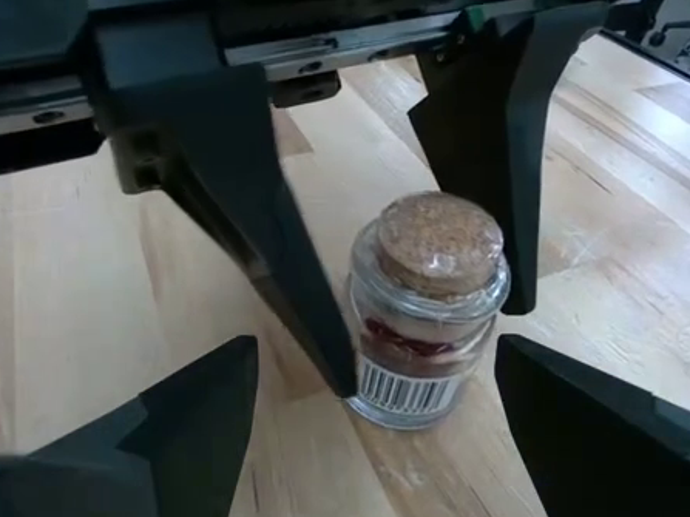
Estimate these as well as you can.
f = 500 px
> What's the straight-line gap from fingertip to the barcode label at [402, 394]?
2.4 cm
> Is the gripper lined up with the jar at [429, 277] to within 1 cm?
no
